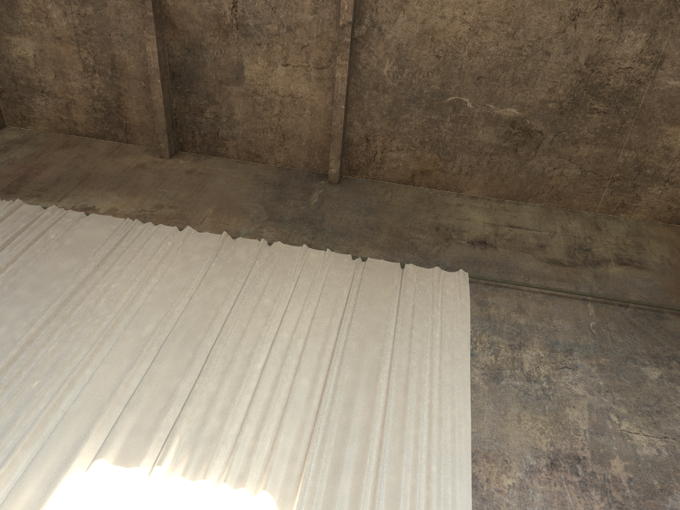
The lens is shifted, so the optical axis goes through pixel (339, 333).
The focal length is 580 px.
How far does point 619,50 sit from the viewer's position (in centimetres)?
890

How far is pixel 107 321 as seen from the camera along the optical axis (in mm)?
7099

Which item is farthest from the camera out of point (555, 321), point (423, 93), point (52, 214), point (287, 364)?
point (423, 93)

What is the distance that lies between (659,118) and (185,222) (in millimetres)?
7799

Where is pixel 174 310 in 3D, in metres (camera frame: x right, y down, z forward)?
(-2.07, -0.29, 7.32)

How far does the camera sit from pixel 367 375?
22.0 ft

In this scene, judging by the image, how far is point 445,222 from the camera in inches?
390

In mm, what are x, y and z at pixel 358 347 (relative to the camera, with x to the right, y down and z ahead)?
(221, 166, 7054)

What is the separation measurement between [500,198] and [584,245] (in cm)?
183

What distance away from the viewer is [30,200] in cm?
936

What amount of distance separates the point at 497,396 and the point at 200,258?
4.43m

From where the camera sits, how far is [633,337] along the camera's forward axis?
26.0 ft

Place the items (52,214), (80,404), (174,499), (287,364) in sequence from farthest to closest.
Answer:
(52,214) → (287,364) → (80,404) → (174,499)

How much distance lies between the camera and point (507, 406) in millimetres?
6731

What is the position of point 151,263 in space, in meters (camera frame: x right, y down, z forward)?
(-2.59, -0.96, 8.04)

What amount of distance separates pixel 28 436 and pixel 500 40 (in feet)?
28.1

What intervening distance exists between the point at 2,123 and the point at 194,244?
594cm

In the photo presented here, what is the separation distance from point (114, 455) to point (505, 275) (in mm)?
6017

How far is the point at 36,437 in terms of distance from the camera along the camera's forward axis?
5.70 metres

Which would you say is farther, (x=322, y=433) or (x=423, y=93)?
(x=423, y=93)

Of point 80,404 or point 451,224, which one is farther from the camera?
point 451,224

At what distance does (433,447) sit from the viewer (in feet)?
19.6
